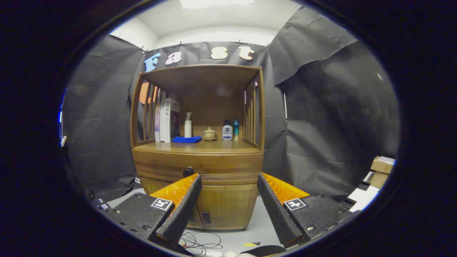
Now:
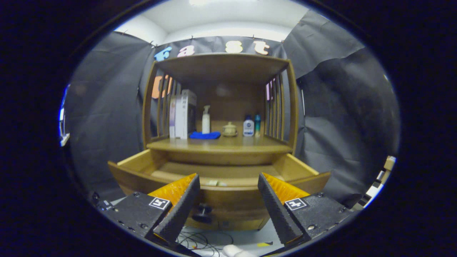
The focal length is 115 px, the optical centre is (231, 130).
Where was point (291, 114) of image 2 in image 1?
[261, 119]
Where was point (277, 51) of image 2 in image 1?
[261, 56]
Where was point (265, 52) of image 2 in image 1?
[249, 57]
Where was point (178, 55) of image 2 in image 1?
[166, 61]
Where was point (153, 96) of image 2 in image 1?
[140, 102]
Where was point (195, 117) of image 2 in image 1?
[178, 123]
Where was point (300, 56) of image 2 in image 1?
[283, 60]
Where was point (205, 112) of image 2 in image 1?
[187, 118]
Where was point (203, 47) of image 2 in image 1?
[190, 54]
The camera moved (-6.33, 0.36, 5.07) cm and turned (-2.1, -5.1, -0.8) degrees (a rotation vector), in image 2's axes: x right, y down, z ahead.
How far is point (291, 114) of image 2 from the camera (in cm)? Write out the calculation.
Match in image 1: (261, 119)
Lens distortion: too large to triangulate
Estimated depth ≈ 36.8 cm
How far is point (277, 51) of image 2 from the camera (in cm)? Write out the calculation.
Match in image 1: (261, 56)
Lens distortion: too large to triangulate
Estimated depth ≈ 88.6 cm
